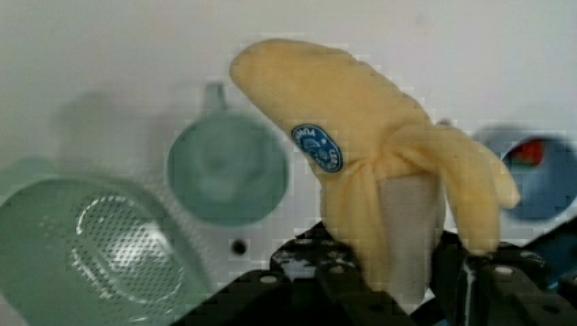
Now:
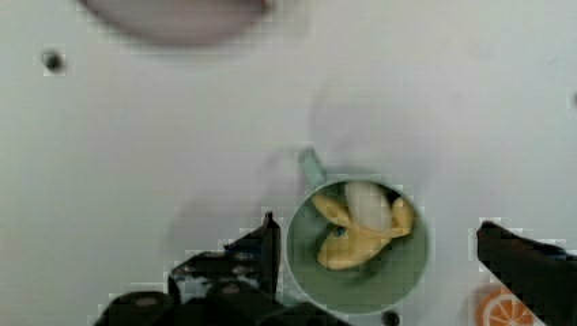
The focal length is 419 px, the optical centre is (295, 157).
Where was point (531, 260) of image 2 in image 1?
on the gripper
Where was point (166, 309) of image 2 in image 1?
on the gripper
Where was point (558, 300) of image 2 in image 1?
on the gripper
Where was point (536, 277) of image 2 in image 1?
on the gripper
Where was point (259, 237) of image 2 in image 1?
on the gripper
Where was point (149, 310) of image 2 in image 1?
on the gripper
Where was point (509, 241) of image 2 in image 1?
on the gripper
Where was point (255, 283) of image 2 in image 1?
on the gripper
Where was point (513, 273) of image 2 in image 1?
on the gripper
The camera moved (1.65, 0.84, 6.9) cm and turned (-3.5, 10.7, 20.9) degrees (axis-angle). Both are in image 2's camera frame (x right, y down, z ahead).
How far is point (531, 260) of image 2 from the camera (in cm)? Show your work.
Match in image 1: it moves with the camera, so can't triangulate
Depth ≈ 13.4 cm
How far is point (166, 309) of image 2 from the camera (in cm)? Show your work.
Match in image 1: it moves with the camera, so can't triangulate
Depth ≈ 9.3 cm
